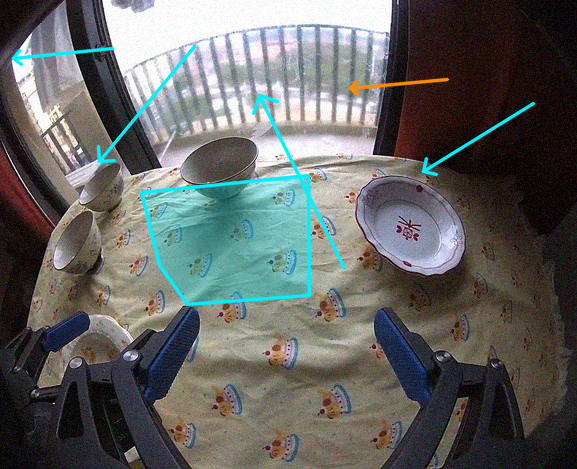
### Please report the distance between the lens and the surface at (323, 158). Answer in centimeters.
roughly 39.6 cm

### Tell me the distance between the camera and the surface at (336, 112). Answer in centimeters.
roughly 49.6 cm

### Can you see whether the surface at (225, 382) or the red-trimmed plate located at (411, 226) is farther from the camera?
the red-trimmed plate located at (411, 226)

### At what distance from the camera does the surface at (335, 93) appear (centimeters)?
roughly 45.0 cm

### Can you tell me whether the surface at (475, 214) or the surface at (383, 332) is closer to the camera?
the surface at (383, 332)

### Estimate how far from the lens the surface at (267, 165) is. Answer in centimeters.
roughly 39.3 cm

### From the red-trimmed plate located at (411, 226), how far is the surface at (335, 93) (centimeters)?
roughly 39.0 cm

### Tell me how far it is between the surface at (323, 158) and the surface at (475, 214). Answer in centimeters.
roughly 32.3 cm

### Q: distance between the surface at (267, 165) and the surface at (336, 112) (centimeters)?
roughly 28.0 cm

